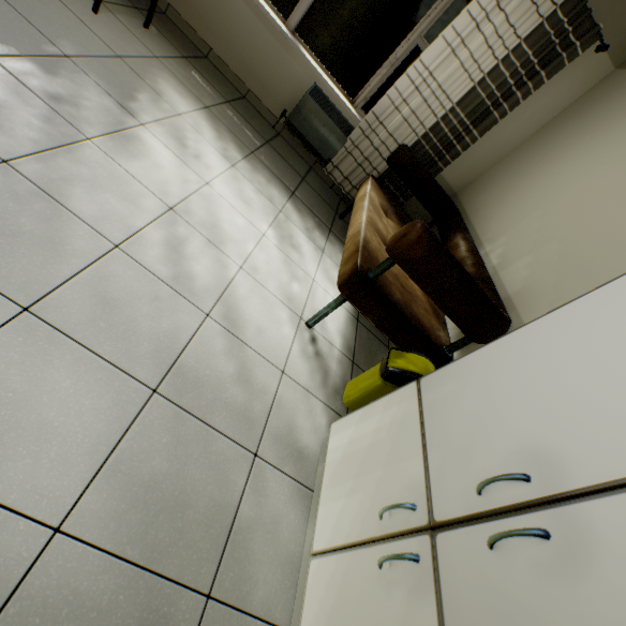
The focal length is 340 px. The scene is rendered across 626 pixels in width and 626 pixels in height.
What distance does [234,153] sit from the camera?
9.51ft

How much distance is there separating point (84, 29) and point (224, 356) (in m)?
2.47

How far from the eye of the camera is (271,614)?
3.80 ft

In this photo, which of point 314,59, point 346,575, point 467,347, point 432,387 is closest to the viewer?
point 346,575

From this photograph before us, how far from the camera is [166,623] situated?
0.96m

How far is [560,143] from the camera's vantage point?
3042mm

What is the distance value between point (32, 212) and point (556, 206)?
3.11m

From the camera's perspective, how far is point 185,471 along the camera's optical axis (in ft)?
4.03

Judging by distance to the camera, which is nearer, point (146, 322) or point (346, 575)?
point (346, 575)

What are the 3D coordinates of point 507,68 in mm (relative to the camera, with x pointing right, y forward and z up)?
(1773, 3187, 2223)

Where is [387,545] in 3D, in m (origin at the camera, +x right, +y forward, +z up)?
(0.23, 1.05, -0.73)

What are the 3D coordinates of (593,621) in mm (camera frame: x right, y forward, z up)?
(531, 627, -584)

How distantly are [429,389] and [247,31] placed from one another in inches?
154

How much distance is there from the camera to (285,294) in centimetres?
229

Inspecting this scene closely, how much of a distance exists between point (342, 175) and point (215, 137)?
158 cm

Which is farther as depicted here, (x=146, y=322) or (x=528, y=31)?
(x=528, y=31)

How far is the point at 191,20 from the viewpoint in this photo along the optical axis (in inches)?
139

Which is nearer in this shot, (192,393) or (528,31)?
(192,393)

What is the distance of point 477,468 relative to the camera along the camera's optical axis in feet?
3.26

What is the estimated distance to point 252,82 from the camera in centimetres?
373

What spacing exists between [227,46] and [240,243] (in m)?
2.65

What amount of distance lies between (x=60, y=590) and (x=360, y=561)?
835 mm

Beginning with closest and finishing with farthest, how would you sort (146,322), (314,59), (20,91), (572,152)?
(146,322)
(20,91)
(572,152)
(314,59)
